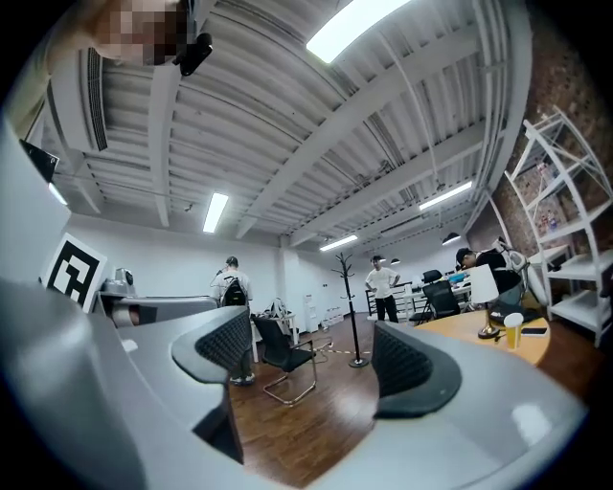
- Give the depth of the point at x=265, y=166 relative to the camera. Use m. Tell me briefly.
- 1.92 meters or so.
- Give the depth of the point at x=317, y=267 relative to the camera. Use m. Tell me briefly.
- 5.10 meters or so.
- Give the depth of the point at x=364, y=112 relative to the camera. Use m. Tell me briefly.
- 1.07 meters or so.
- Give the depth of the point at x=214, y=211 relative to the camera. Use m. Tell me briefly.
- 1.74 meters or so.
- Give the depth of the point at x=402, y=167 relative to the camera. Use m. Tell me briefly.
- 2.08 meters or so.
